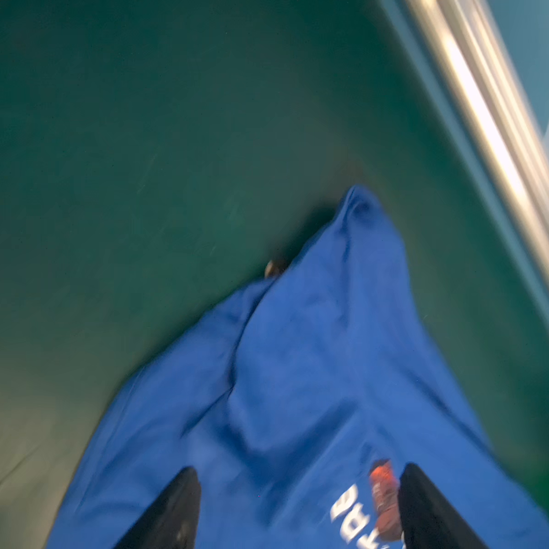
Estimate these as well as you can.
how far do I still have to push forward to be even with the blue t-shirt @ column 317, row 380
Give it in mm. A rough figure will do. Tell me briefly.
156 mm.
State whether the blue t-shirt @ column 317, row 380 appears left or right of the gripper. Tell me briefly.
It's right for the blue t-shirt @ column 317, row 380.
